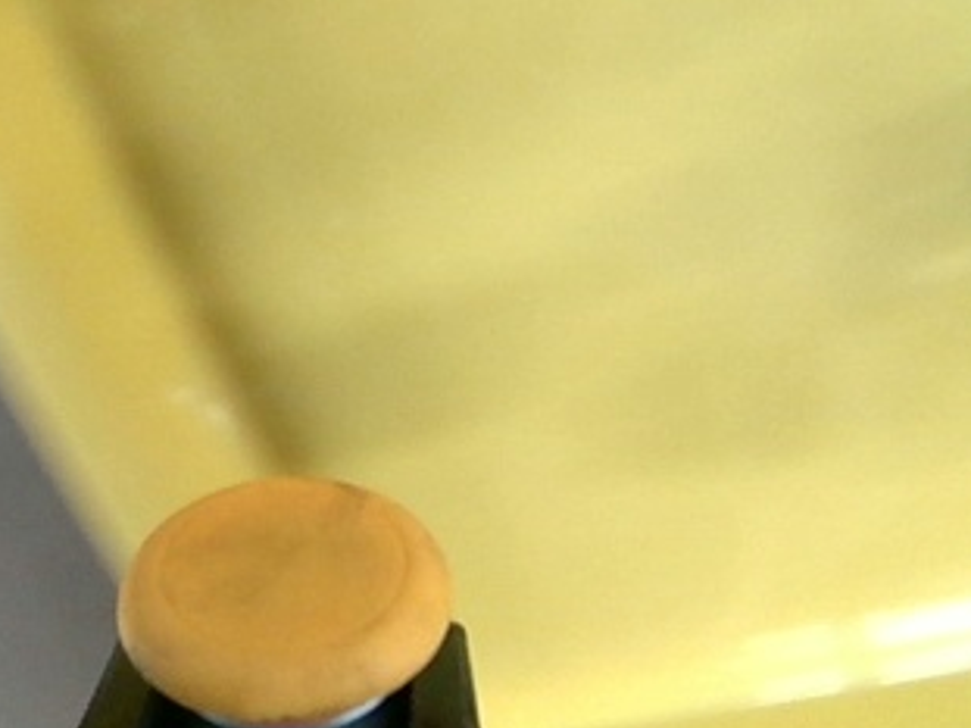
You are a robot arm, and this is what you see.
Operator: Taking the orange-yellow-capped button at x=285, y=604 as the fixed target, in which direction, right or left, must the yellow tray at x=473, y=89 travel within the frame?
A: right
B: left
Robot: B
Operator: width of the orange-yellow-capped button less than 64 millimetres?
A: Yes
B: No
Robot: A
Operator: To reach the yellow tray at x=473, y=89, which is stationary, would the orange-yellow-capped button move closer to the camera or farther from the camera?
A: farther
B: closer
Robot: A
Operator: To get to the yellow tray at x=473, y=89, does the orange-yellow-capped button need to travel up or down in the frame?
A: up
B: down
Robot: A
